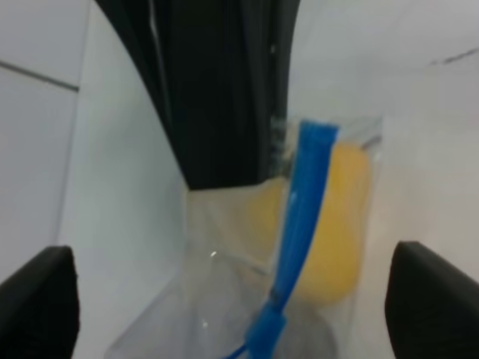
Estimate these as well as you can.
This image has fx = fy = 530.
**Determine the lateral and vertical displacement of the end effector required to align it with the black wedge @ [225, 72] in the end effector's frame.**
Left: 2 mm, then up: 45 mm.

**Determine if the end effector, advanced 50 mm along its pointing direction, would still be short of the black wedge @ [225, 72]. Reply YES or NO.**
NO.

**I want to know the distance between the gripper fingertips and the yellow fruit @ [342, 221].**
159 mm.

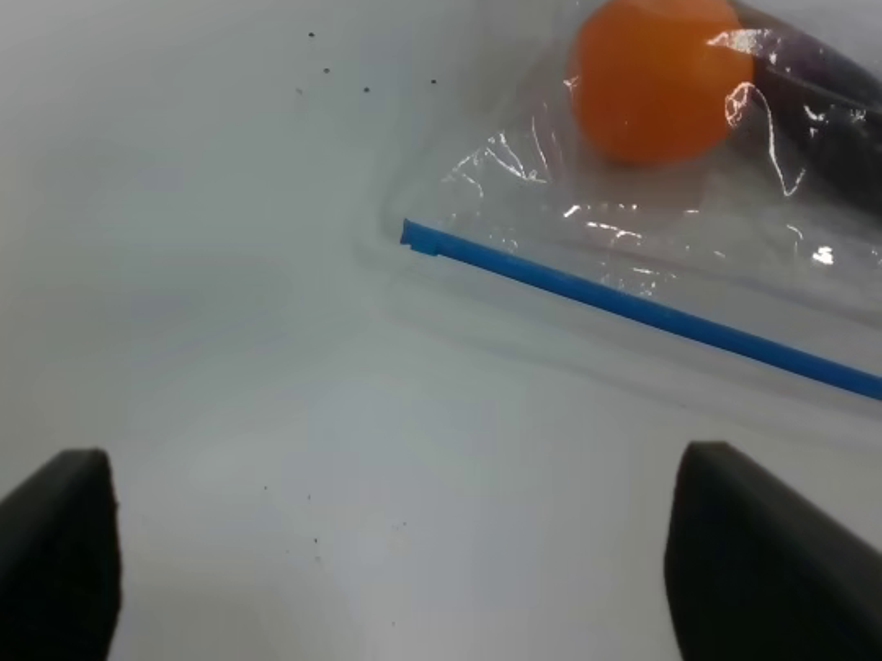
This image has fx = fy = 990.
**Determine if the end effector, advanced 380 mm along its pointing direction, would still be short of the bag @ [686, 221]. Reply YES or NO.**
NO.

